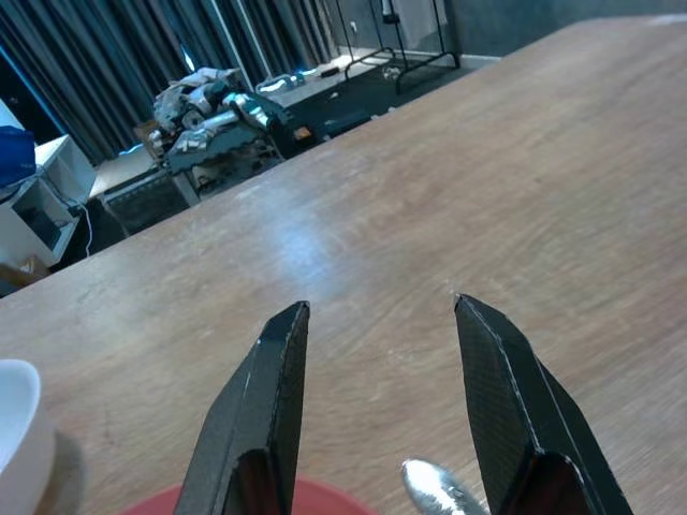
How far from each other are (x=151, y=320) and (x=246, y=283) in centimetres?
7.9

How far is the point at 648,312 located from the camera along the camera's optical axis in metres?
0.193

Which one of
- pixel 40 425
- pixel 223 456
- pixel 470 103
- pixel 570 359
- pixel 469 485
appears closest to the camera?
pixel 223 456

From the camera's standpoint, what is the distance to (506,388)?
7.4 centimetres

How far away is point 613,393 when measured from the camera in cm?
16.9

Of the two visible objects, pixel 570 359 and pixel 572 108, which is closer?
pixel 570 359

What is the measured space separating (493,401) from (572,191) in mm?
250

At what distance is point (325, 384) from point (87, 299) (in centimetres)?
28.9

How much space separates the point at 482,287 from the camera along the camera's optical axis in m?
0.244

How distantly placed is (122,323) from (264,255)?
12.4 cm

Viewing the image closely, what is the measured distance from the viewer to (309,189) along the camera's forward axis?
0.436 metres

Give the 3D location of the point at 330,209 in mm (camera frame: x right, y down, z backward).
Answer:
(-14, -40, -387)

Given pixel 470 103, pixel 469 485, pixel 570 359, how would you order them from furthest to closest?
pixel 470 103 → pixel 570 359 → pixel 469 485

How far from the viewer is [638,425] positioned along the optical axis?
15.6 centimetres

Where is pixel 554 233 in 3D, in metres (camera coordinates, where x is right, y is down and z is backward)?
(0.125, -0.013, -0.260)

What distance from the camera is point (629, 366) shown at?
0.575 ft

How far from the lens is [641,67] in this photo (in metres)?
0.407

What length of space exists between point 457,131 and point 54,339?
409 millimetres

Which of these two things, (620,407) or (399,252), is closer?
(620,407)

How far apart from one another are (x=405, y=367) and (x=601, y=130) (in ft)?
0.853

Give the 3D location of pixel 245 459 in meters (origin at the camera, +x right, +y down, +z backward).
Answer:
(-0.015, 0.030, -0.063)

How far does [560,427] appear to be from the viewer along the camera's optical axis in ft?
0.218

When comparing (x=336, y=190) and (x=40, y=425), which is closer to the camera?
(x=40, y=425)
